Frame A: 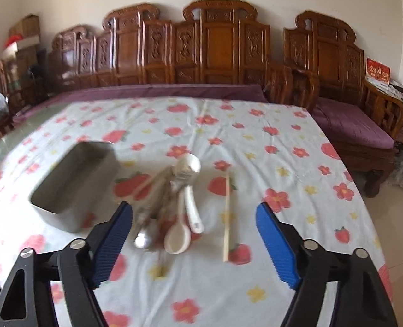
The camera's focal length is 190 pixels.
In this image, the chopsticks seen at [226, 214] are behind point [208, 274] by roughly 80 millimeters.
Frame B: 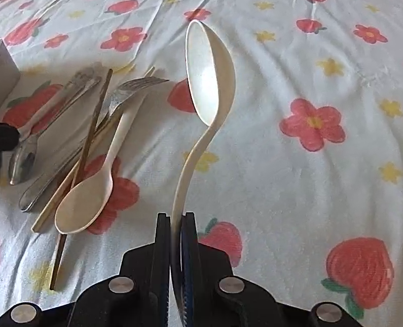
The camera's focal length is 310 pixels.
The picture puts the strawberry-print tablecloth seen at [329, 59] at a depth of 294 millimeters.
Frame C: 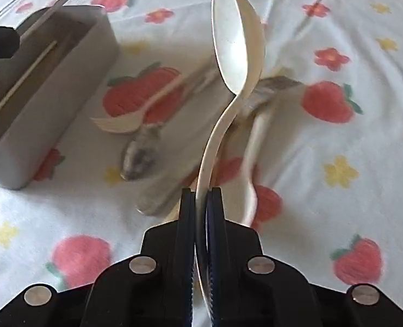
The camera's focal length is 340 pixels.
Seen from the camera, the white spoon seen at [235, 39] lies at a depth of 147 millimeters.
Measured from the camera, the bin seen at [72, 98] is 294 millimeters away.
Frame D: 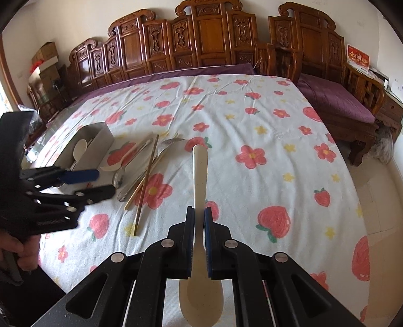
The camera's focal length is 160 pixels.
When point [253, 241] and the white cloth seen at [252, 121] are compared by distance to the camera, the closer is point [253, 241].
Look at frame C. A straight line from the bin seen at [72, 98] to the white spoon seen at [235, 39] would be 201 millimeters long.
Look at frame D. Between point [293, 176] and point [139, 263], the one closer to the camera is point [139, 263].
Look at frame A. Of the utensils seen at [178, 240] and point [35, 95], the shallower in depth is the utensils seen at [178, 240].
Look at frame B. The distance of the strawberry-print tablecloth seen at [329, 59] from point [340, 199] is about 164 millimeters.
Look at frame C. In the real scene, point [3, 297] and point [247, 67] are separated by 234 millimeters, point to point.
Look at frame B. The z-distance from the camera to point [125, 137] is 254 millimeters.
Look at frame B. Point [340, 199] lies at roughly 204 millimeters from the camera.
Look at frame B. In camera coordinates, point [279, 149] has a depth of 234 millimeters.
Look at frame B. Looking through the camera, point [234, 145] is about 240 millimeters away.
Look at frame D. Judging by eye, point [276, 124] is 339 millimeters from the camera.
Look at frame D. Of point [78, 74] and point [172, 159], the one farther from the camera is point [78, 74].
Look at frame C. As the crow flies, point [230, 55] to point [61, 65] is 179 millimeters.
